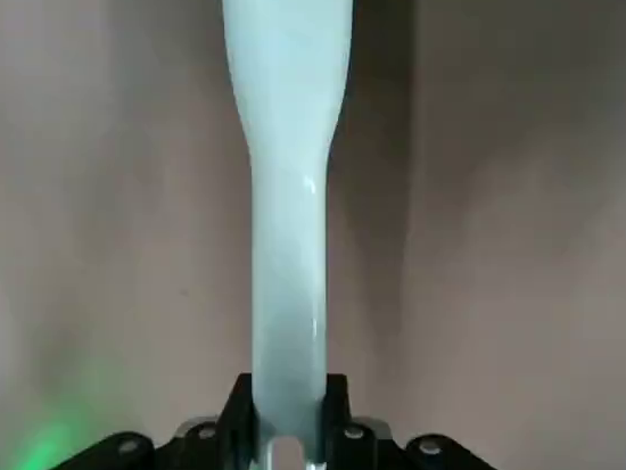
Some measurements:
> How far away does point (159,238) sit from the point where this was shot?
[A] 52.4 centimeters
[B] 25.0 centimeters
B
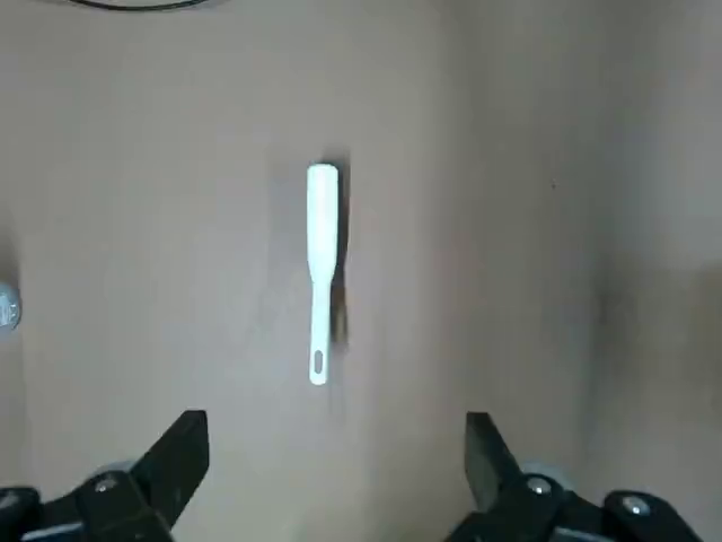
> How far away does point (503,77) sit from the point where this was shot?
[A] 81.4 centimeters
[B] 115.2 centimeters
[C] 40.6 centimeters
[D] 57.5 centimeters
D
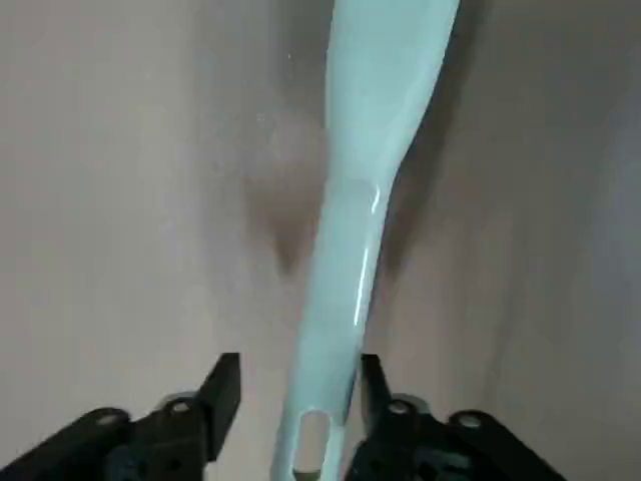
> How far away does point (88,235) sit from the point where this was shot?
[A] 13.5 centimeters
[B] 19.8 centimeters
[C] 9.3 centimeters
B
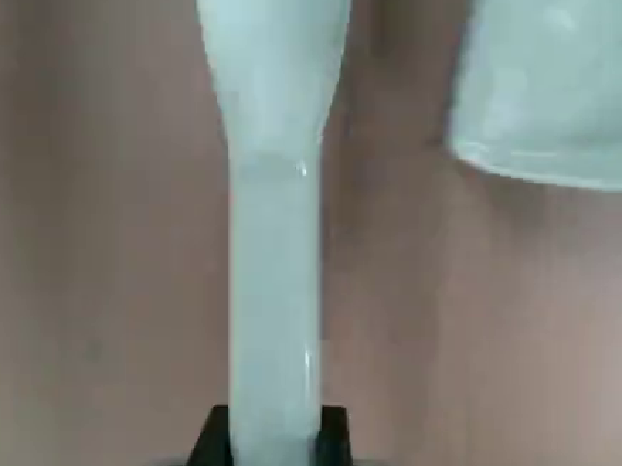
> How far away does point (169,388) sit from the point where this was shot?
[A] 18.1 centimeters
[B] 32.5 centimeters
B
